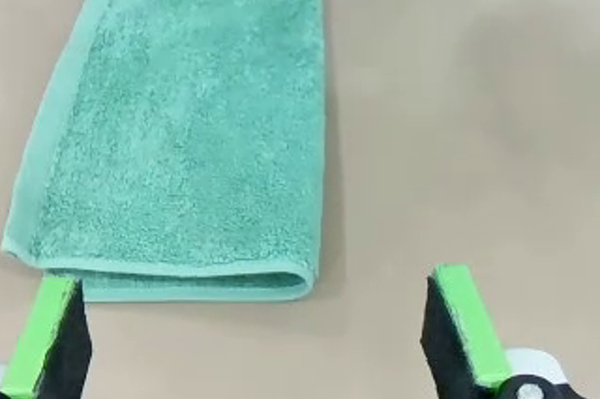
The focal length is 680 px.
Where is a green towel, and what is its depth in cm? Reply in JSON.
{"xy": [171, 180], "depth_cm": 39.8}
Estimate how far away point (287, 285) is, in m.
0.357
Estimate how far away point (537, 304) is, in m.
0.343
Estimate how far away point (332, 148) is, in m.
0.414
